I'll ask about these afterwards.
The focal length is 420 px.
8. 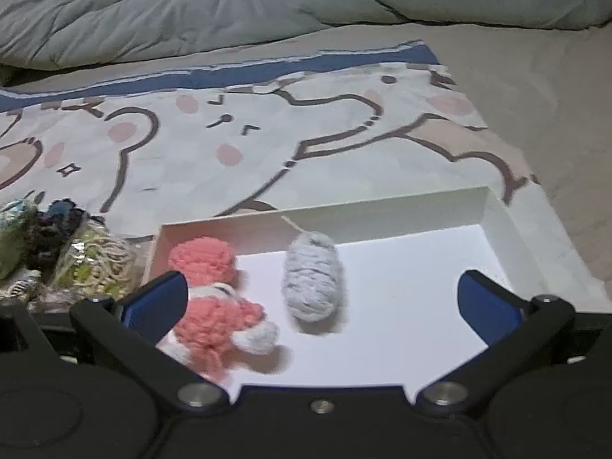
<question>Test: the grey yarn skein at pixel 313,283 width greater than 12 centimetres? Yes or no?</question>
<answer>no</answer>
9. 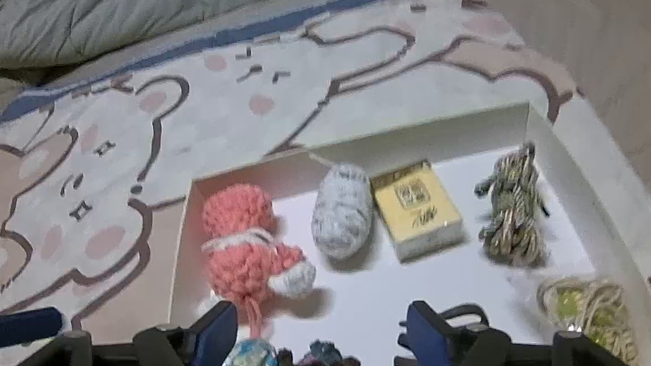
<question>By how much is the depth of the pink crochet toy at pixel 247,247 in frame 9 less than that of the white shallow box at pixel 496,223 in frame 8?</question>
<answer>7.4 centimetres</answer>
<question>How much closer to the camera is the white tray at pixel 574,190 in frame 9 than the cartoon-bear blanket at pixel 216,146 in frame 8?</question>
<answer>22.5 centimetres</answer>
